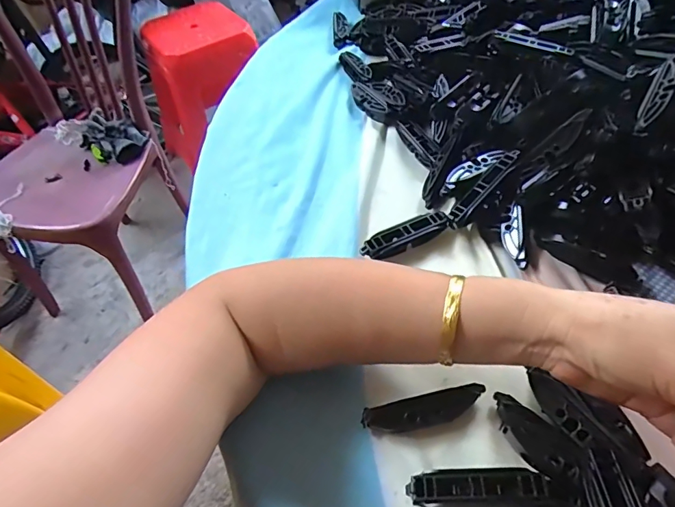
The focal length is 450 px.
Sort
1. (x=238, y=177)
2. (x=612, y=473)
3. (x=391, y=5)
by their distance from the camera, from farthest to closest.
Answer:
(x=391, y=5) > (x=238, y=177) > (x=612, y=473)

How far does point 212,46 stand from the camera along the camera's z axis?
136.0cm

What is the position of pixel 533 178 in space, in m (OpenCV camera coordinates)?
(0.163, -0.062, 0.376)

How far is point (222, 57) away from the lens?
4.606 feet

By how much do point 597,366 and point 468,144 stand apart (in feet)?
0.821

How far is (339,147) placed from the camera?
47.4 cm

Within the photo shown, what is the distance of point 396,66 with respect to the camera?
0.517 metres

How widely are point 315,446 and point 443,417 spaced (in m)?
0.086

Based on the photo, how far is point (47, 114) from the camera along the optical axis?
4.083ft

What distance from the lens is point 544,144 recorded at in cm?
38.9

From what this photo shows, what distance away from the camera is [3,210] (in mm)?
1080

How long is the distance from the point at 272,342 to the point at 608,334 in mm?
178

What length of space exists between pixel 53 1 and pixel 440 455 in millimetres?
1383

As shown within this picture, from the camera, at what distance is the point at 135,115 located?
1.124m

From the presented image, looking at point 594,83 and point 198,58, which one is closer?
point 594,83

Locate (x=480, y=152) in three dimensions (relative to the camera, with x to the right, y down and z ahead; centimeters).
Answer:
(13.0, -9.1, 41.0)

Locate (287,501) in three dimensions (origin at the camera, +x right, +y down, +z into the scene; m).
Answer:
(-0.031, 0.155, 0.284)

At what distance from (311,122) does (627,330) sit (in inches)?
15.25

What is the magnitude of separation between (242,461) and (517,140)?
0.340 m

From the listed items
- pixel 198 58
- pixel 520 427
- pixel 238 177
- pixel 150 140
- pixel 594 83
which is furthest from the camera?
pixel 198 58

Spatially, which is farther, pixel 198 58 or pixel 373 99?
pixel 198 58

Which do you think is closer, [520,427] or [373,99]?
[520,427]

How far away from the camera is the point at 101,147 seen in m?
1.156
